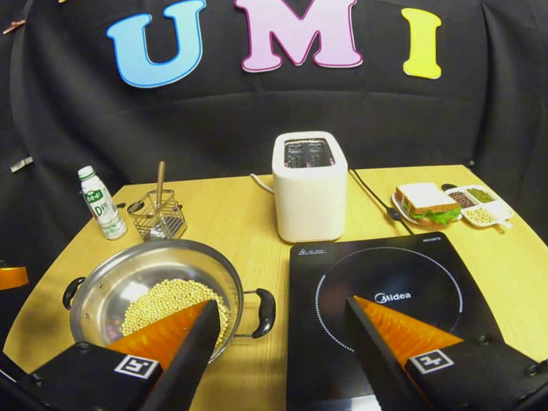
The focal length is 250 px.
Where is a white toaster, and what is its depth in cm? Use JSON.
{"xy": [309, 187], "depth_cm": 41.1}
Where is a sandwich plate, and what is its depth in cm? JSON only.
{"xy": [426, 203], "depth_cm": 46.6}
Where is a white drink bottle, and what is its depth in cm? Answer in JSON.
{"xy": [102, 203], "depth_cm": 48.5}
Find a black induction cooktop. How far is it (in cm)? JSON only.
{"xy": [396, 274], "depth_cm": 32.5}
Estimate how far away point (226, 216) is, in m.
0.595
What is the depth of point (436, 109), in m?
0.751
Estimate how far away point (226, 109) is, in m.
0.742
